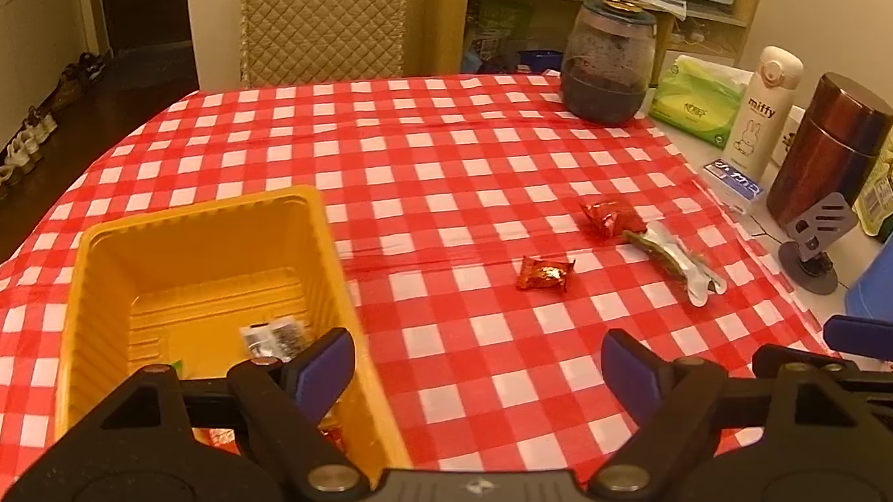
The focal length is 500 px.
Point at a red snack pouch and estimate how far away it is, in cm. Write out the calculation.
Pixel: (537, 273)
Edges: (520, 272), (568, 278)
Apparent size = √((568 - 520)² + (278 - 272)²) = 48 px
Physical size ≈ 4.2 cm
Distance = focal length × physical size / apparent size = 500 × 4.2 / 48 = 43.8 cm
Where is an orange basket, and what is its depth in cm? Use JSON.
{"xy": [169, 286], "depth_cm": 35.9}
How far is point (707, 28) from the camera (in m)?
1.314
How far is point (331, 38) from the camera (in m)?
1.158
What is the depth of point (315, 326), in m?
0.349
